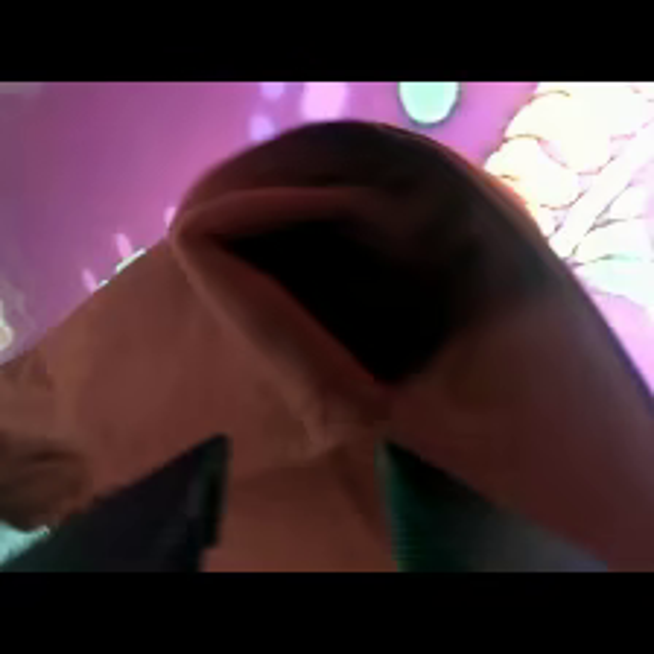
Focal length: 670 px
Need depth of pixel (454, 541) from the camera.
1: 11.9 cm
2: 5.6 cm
1
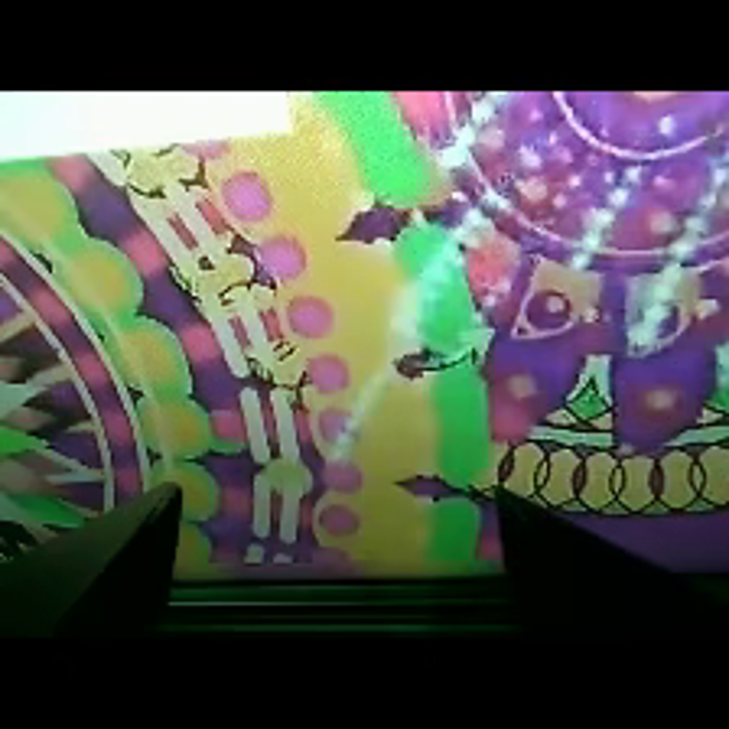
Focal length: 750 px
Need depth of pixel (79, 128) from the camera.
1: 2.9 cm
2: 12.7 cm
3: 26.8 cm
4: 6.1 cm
3
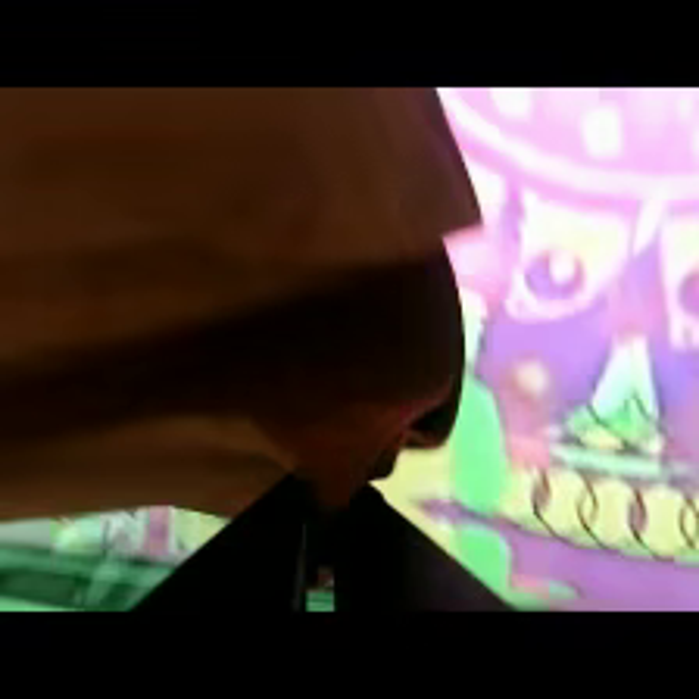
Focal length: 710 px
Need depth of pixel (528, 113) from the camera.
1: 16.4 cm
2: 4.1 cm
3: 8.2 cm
1
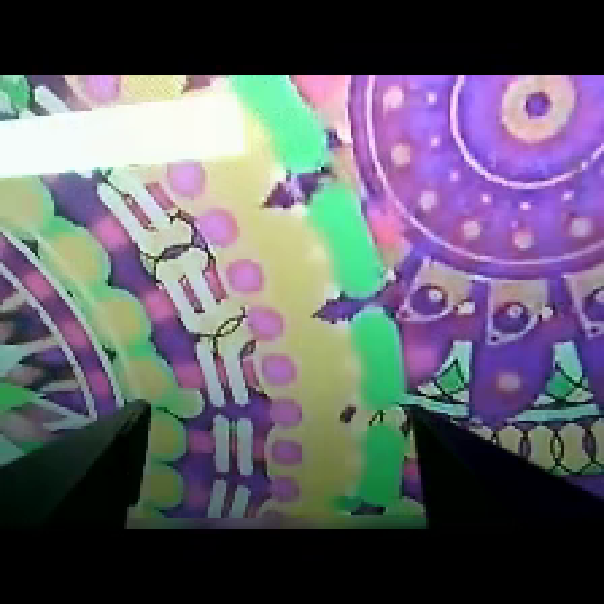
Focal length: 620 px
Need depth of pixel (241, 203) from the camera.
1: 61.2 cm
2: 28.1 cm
2
